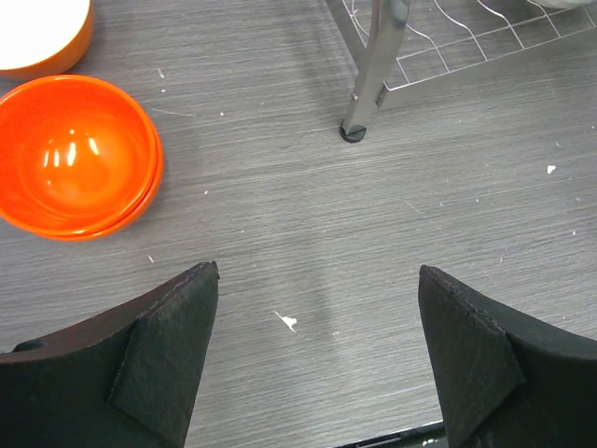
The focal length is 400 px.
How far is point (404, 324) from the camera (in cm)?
33.0
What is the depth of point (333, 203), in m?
0.346
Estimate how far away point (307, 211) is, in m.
0.342
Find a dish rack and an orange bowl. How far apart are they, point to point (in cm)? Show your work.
Dish rack: pixel (426, 46), depth ≈ 39.0 cm
Orange bowl: pixel (63, 142), depth ≈ 28.6 cm
Gap across the image ≈ 30.9 cm
Depth gap = 39.0 - 28.6 = 10.4 cm
Distance = sqrt(gap across the image^2 + depth gap^2) = sqrt(30.9^2 + 10.4^2) = 32.6 cm
